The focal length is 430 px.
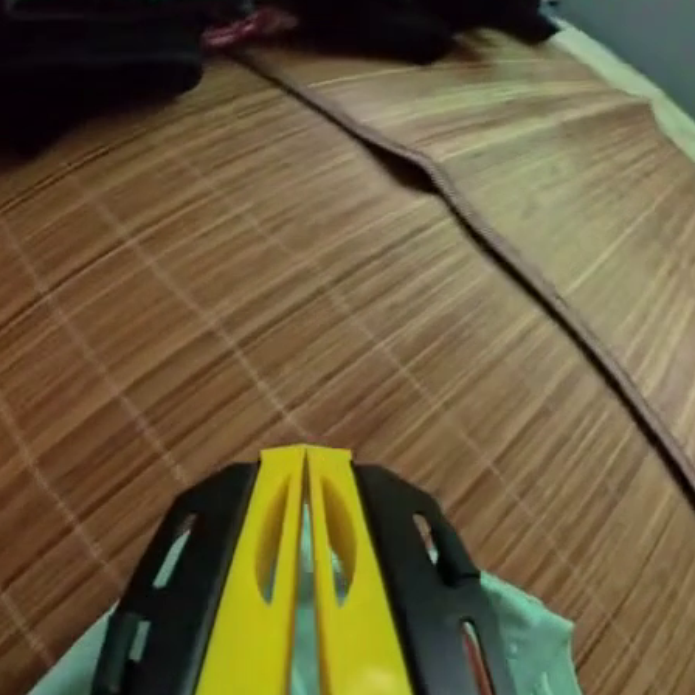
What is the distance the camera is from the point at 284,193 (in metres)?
0.30

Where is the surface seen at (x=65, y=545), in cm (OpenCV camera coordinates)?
(-13.4, 8.5, 16.1)

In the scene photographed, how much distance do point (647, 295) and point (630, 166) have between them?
24.7cm

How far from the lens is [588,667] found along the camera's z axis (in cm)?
18.0

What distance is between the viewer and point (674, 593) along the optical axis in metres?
0.21

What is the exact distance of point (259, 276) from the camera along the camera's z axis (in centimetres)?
25.7

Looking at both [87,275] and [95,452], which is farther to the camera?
[87,275]

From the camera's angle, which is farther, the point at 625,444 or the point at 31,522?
the point at 625,444

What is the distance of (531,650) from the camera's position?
0.17 metres

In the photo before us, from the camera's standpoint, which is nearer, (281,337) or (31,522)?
(31,522)

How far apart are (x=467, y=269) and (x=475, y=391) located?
0.09m

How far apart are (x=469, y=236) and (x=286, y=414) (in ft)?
0.64

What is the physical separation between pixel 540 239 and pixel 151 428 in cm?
31.4

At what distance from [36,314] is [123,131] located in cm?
18.1

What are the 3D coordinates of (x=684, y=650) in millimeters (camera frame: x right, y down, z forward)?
(245, 185, 196)

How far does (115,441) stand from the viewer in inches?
7.56

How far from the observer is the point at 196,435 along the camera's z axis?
20.2cm

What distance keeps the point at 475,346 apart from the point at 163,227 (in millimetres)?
209

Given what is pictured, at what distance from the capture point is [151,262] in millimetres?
249

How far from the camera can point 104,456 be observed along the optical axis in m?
0.19

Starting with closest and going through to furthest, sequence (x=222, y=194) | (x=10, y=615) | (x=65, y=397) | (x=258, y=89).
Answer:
(x=10, y=615), (x=65, y=397), (x=222, y=194), (x=258, y=89)

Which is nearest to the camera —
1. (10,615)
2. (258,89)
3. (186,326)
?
(10,615)

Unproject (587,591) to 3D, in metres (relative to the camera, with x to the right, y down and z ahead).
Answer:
(0.145, 0.131, 0.203)
